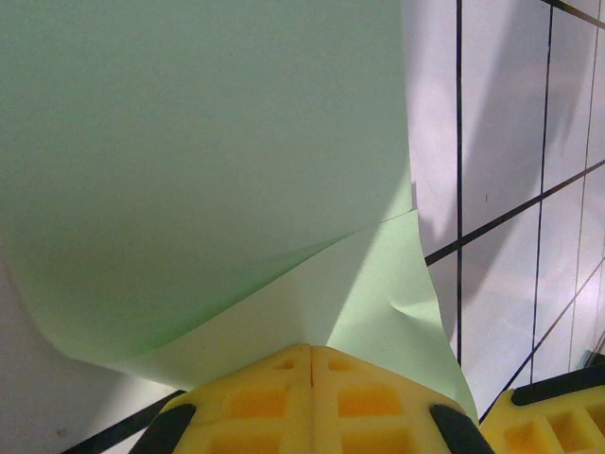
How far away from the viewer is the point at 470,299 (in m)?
0.161

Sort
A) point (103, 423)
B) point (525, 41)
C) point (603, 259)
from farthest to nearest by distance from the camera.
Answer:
1. point (603, 259)
2. point (525, 41)
3. point (103, 423)

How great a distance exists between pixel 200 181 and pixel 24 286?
0.033m

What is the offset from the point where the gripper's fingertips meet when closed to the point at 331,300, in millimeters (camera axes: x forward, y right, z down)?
(4, 7, -16)

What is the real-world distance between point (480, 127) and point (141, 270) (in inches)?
5.46

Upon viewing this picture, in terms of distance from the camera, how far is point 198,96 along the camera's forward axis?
0.227 feet

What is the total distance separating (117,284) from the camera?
6.3 centimetres

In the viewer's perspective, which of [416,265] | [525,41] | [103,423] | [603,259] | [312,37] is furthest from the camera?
[603,259]

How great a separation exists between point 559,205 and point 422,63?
17.9cm

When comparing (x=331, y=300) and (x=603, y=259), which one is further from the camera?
(x=603, y=259)

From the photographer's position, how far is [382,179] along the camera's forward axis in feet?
0.356

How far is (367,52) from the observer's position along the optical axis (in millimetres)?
98

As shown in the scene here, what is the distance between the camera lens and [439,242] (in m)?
0.137

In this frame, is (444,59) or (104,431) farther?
(444,59)

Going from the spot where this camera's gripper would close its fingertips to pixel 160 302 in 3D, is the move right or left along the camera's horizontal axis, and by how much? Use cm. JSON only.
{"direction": "left", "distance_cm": 2.7}

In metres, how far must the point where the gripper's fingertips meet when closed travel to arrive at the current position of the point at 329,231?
0.034

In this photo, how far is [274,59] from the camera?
0.079 m

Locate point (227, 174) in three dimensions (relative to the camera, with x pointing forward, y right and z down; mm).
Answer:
(75, -15, -11)

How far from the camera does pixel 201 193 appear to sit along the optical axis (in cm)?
7.2

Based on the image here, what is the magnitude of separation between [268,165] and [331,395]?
1.88 inches

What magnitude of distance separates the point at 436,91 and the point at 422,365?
3.51 inches

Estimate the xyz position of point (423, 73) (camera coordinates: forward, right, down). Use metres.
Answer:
(0.118, 0.039, -0.049)

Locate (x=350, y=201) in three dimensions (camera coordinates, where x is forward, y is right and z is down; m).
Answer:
(0.100, 0.013, -0.007)

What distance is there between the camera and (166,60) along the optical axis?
6.4cm

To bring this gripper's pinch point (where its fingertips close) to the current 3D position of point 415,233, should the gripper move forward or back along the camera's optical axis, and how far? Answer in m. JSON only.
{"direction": "forward", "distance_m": 0.024}

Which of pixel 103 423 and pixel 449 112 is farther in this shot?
pixel 449 112

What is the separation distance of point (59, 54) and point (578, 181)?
312mm
